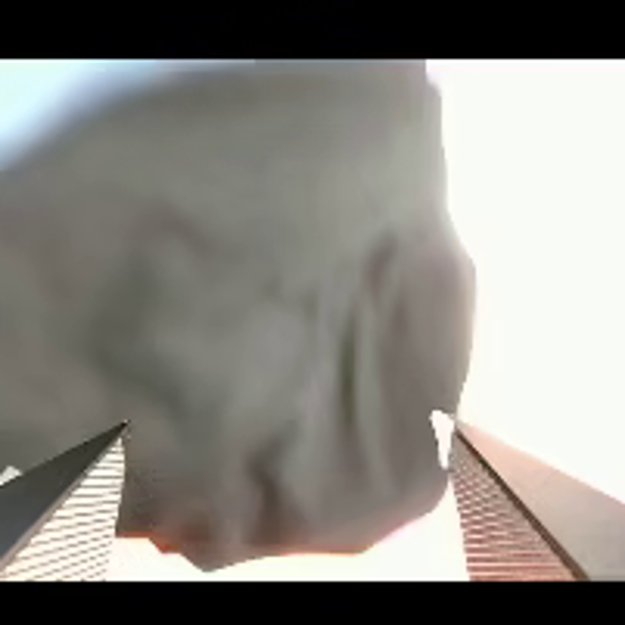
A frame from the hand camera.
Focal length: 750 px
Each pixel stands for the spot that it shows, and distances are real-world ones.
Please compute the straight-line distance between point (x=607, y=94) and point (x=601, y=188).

4.2 cm

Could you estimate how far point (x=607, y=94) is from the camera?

34.3 cm

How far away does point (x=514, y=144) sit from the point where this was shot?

33.4 cm

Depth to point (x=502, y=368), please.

33.3 cm

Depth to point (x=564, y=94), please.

33.9 cm

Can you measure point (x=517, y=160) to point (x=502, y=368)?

9.2 cm

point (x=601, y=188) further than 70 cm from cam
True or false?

false

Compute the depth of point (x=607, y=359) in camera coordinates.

34.2 cm

